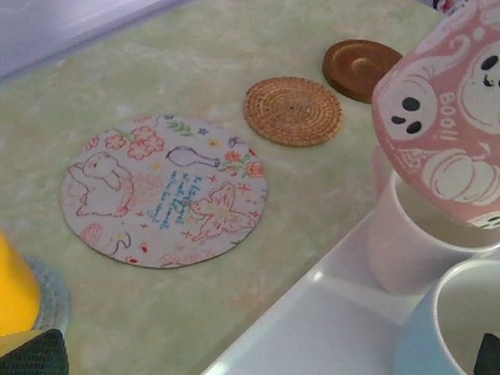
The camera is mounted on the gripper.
Prompt: To slide the patterned coaster at (164, 191) away from the centre of the photo, which side of it should you push on, left or right?
Response: right

Prompt: If a second camera were placed far out along the first camera's view direction, facing back at it, which object would it see as closer, the ghost-print cup at (491, 118) or the blue cup at (484, 296)?
Response: the blue cup

Prompt: A scan reads the image's pixels row by row starting from the top. Which does it reach first, the blue cup at (484, 296) or the ghost-print cup at (491, 118)?
Response: the ghost-print cup

Prompt: If I add a logo on one half, which half makes it overlap the part of the patterned coaster at (164, 191), left or right?
Response: left

